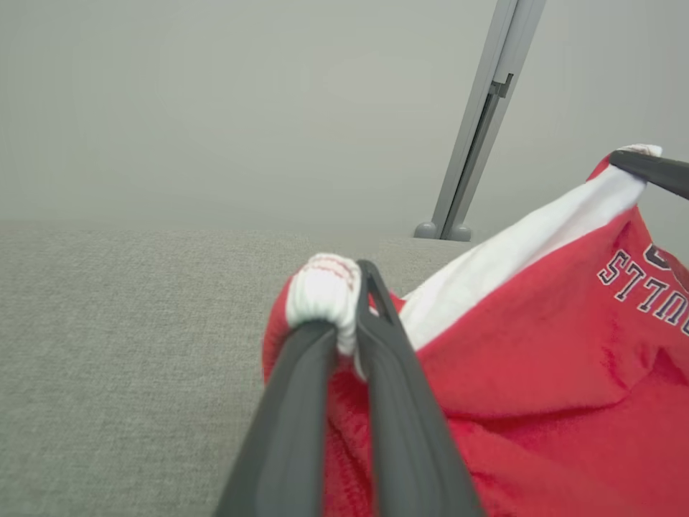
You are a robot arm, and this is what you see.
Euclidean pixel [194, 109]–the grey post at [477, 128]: 44.9 centimetres
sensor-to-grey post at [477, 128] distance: 58.0 centimetres
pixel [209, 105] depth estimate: 51.6 centimetres
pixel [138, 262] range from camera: 25.8 centimetres
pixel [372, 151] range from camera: 57.2 centimetres
